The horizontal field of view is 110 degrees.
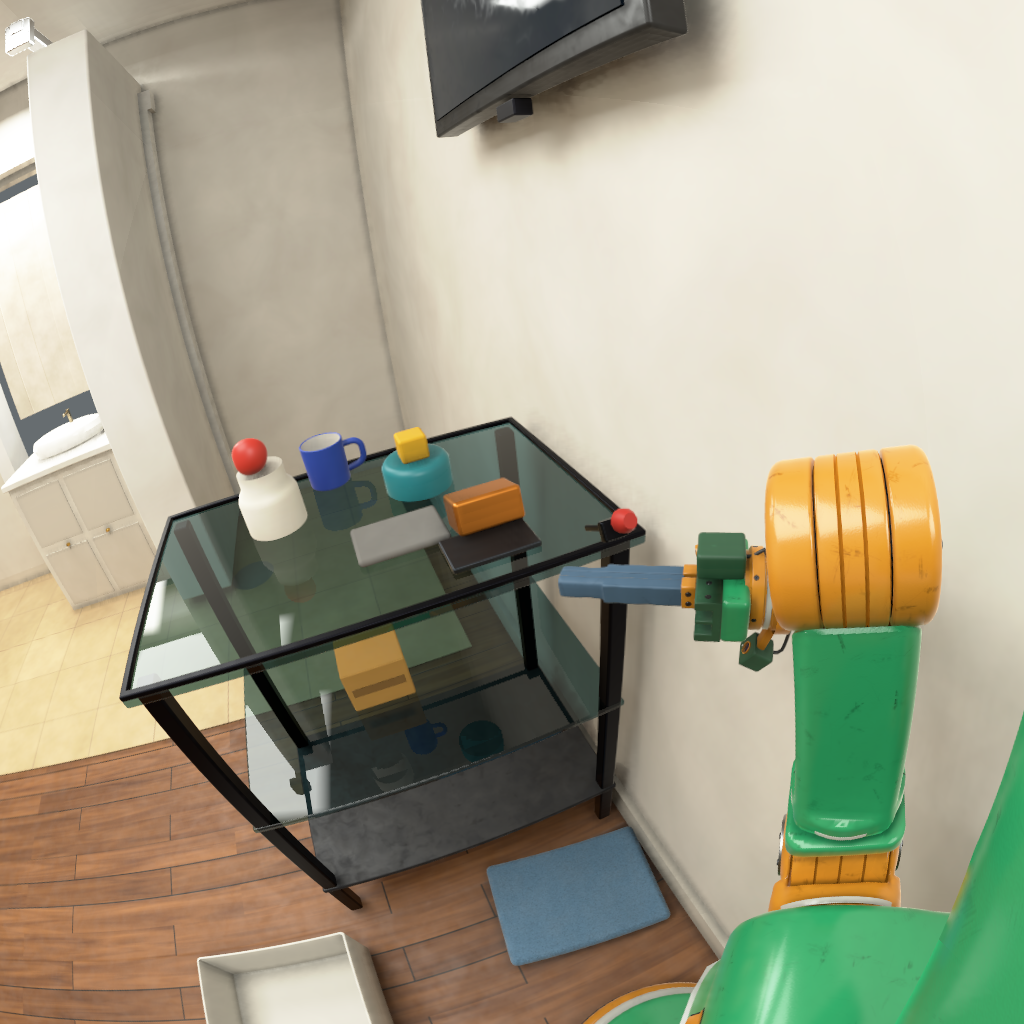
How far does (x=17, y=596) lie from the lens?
2101 mm

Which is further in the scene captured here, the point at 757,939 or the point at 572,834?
the point at 572,834

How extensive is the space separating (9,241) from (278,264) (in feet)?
4.822

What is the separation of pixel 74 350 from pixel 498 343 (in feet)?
7.572

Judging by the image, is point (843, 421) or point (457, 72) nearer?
point (843, 421)

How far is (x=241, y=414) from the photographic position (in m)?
2.426

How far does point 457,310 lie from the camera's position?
50.46 inches

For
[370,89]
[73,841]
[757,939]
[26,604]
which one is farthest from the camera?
[26,604]

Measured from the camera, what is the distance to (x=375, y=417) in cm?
273.1

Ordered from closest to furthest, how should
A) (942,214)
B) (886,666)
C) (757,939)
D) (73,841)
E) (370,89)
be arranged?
(886,666) < (757,939) < (942,214) < (73,841) < (370,89)

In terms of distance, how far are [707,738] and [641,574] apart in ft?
1.542

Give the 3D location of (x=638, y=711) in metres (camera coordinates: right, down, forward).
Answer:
(0.239, 0.377, 0.937)

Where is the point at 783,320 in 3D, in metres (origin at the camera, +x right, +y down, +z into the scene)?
(0.234, -0.165, 0.397)

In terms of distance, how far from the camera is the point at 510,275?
0.909 meters

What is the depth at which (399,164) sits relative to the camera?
140.3cm

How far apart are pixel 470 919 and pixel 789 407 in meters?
1.181

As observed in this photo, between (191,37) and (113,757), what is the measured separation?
300.0 cm

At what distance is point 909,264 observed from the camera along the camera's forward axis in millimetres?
264

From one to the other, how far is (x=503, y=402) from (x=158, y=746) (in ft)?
5.055

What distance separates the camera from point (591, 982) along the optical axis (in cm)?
79.1

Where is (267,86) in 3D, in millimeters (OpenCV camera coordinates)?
(-1120, -1948, 1701)

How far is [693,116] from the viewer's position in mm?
386
